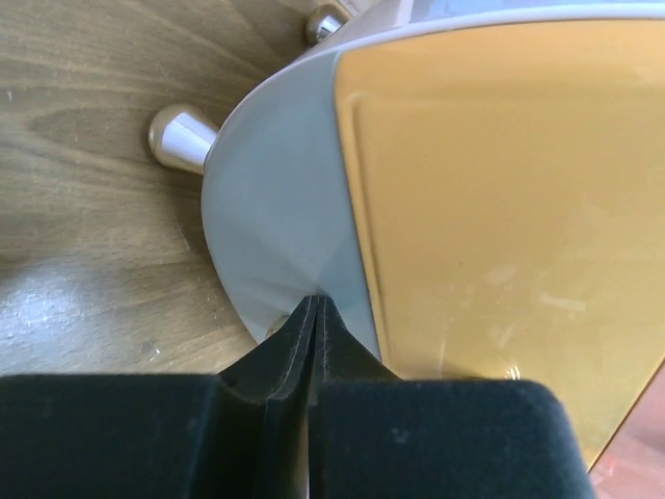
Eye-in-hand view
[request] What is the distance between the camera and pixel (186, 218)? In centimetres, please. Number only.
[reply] 18.3
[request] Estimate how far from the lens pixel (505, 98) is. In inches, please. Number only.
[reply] 3.0
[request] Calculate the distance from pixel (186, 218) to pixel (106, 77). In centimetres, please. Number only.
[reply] 6.4
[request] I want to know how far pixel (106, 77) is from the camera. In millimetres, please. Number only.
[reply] 139
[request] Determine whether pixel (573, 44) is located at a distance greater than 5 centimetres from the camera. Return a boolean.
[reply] True
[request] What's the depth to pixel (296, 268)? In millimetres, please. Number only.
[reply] 142
